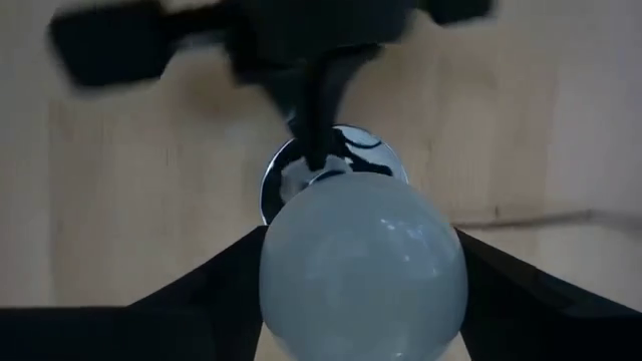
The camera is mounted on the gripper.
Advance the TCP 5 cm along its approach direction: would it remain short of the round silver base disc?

yes

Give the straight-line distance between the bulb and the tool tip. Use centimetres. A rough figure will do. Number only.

3

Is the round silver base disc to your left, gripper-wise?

yes

